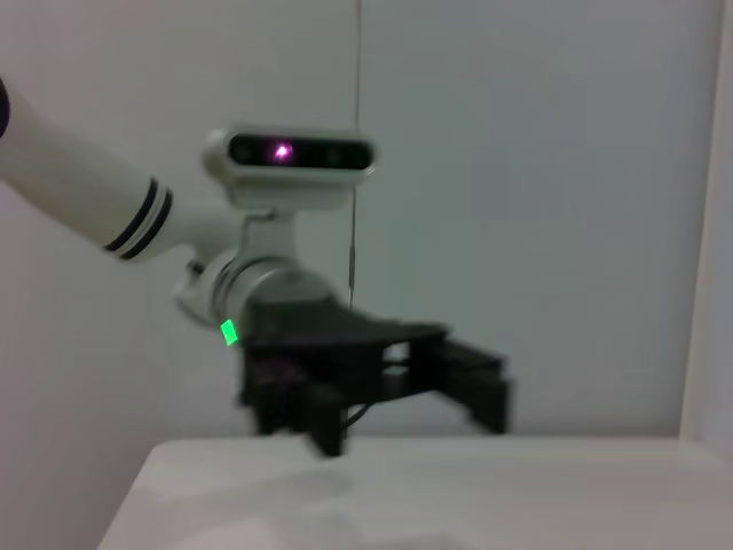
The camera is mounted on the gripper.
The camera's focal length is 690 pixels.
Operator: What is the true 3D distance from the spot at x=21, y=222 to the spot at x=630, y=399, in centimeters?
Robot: 66.7 cm
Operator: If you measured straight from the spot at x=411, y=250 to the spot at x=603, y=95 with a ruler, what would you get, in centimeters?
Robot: 25.5 cm
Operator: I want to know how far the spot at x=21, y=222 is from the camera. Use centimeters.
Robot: 68.2 cm
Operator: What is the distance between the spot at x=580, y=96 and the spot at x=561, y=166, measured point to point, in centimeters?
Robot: 7.3 cm
